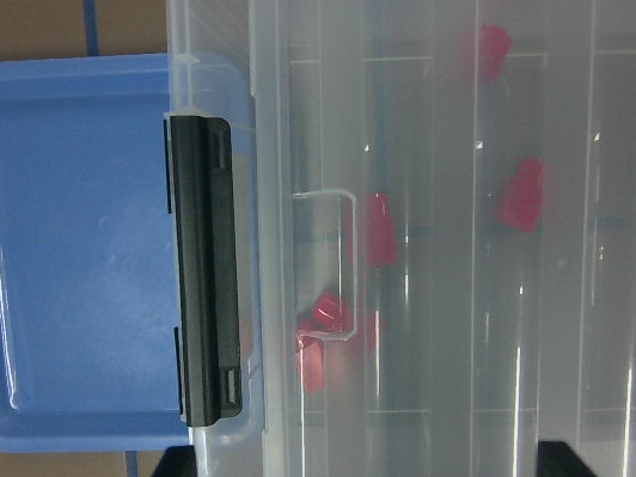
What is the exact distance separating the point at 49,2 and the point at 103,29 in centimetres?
5.0

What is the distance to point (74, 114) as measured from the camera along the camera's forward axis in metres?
0.473

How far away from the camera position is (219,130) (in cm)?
30.5

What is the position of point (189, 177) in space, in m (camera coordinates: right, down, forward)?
(-0.069, -0.033, 0.297)

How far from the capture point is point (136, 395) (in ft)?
1.634

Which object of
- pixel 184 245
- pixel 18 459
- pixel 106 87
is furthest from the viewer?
pixel 18 459

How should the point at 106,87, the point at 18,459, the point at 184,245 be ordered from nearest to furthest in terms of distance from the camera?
the point at 184,245 < the point at 106,87 < the point at 18,459

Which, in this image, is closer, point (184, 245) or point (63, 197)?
point (184, 245)

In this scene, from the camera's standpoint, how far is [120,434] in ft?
1.595

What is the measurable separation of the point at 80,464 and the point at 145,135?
308 millimetres

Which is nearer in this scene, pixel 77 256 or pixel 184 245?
pixel 184 245

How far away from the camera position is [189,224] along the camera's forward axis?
30.0 centimetres

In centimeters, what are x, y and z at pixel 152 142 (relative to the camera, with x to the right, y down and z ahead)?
(-14.0, -8.1, 47.2)

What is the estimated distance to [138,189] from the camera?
478 mm

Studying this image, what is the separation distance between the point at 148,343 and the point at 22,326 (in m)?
0.116

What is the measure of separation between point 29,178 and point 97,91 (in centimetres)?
9.9

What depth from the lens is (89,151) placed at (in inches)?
18.74

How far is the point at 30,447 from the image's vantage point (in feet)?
1.599

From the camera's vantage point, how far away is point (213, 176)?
0.306 m

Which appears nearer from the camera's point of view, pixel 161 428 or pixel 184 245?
pixel 184 245

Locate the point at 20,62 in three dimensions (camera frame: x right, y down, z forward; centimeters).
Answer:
(-23.6, -14.0, 44.4)

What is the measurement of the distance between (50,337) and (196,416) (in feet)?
0.824

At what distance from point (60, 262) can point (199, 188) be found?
0.253m
